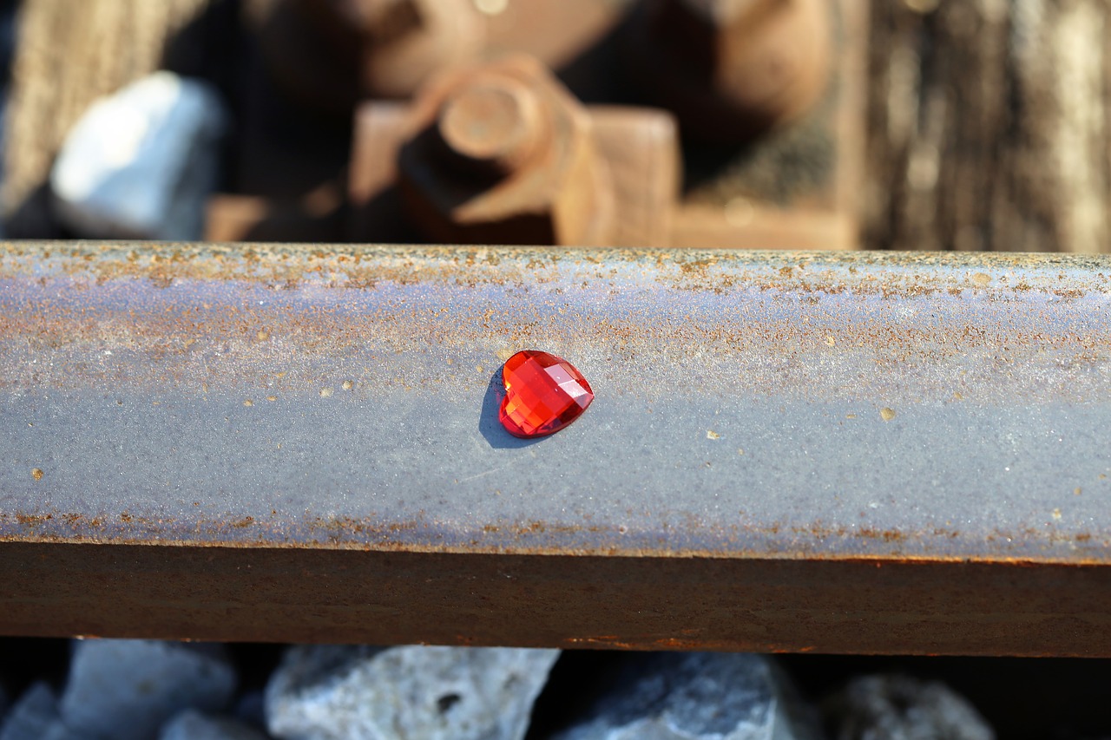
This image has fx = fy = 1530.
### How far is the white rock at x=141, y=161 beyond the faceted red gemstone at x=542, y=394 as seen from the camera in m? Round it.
0.18 m.

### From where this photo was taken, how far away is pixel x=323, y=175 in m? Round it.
0.48 m.

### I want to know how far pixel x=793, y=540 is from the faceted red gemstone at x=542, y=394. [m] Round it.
0.05 m.

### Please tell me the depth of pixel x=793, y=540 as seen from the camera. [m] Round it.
0.28 m.

